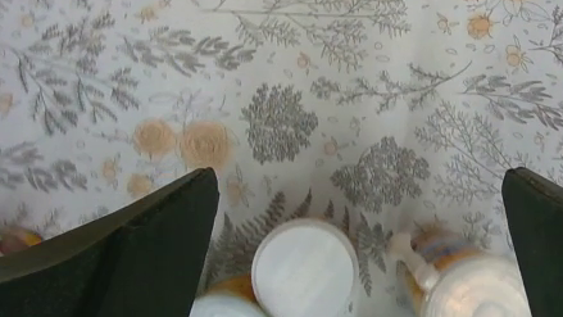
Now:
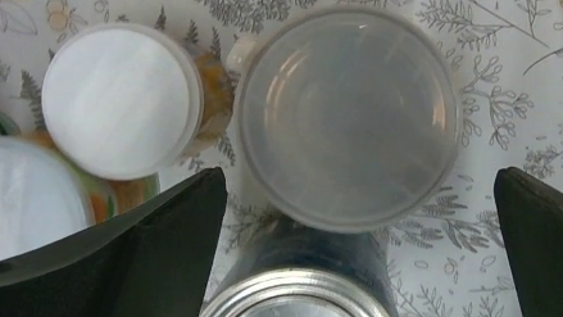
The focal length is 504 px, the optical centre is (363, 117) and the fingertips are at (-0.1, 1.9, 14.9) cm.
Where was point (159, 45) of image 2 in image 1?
[334, 237]
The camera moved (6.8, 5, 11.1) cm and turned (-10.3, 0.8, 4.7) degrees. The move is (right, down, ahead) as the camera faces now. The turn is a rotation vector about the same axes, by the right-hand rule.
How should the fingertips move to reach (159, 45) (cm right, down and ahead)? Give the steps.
Match in image 1: (334, 237)
Lens distortion: small
Without the rotation = (334, 237) rotated by (10.3, -0.8, -4.7) degrees = (334, 147)
Parallax in x = 334 − 159 = 175 px
Pixels from centre = 334 − 363 = -29 px
Depth = (focal length × move right − pixels from centre × move ahead) / parallax = (504 × 6.8 − (-29) × 11.1) / 175 = (3427.2 − (-321.9)) / 175 = 3749.1 / 175 = 21.4 cm
Right of the camera = (x − centre x) × depth / focal length = (159 − 363) × 21.4 / 504 = -8.7 cm
Down from the camera = (y − centre y) × depth / focal length = (45 − 117) × 21.4 / 504 = -3.1 cm
Offset = (right, down, depth) − fingertips = (-8.7, -3.1, 21.4) − (-0.1, 1.9, 14.9) = (-8.6, -5.0, 6.5) cm
If I closed now, would that point be between the fingertips? no
